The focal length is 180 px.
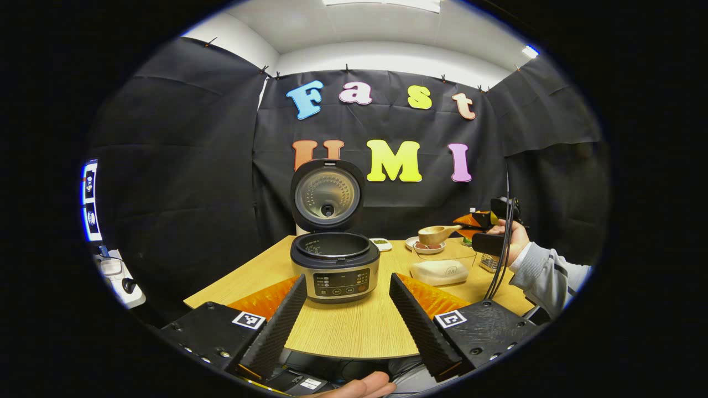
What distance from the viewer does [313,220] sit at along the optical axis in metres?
0.524

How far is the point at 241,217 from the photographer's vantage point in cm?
89.0

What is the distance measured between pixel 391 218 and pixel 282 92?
1.253 metres

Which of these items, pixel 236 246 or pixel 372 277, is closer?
pixel 372 277

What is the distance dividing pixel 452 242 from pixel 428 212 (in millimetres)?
281

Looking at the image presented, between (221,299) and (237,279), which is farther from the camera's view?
(237,279)

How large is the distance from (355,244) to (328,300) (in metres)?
0.207

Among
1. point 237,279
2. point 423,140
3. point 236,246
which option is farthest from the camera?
point 423,140

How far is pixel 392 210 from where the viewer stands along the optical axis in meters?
1.044

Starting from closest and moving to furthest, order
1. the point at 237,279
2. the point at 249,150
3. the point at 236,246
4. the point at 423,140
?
the point at 237,279
the point at 236,246
the point at 249,150
the point at 423,140

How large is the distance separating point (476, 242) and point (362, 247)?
12.05 inches

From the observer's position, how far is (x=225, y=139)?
2.391 ft

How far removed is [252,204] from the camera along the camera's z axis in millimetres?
973

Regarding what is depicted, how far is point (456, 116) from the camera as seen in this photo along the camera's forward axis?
3.198ft

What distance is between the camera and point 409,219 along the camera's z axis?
1.049m

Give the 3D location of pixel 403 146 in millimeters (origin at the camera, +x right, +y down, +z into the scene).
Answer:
(323, -397, 1037)

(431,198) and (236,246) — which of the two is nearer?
(236,246)

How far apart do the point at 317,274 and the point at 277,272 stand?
0.863ft

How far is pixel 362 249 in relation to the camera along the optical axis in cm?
47.2

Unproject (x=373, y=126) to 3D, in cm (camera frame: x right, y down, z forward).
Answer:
(13.4, -54.3, 102.7)

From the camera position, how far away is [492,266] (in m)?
0.430

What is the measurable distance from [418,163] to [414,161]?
3.2 cm

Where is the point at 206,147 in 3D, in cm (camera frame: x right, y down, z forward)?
(-74.3, -30.9, 62.4)
